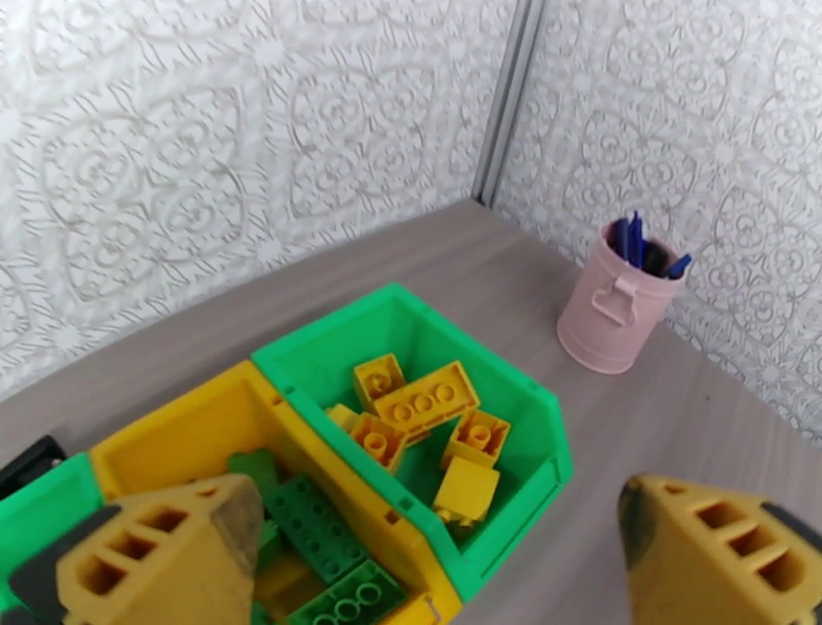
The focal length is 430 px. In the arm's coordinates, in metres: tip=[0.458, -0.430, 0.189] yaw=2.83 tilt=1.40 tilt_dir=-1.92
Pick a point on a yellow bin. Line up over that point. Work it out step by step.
Yellow bin: pixel (170, 429)
Spot straight below the gripper: (382, 611)
Offset right in the image ≈ -0.128 m
Offset up in the image ≈ 0.069 m
Image right, in the arm's axes = (cos(yaw), sin(yaw)) = (cos(2.83), sin(2.83)) = (-0.952, 0.307)
Image up, in the arm's axes = (-sin(yaw), cos(yaw)) = (-0.307, -0.952)
Move = offset right · image right + offset up · image up = -0.128 · (-0.952, 0.307) + 0.069 · (-0.307, -0.952) = (0.101, -0.105) m
Target = tip + move = (0.458, -0.430) + (0.101, -0.105) = (0.559, -0.535) m
Length of the move = √(0.101² + (-0.105)²) = 0.146 m
Lined up to begin with (within 0.02 m)? 0.146 ≥ 0.02, so no
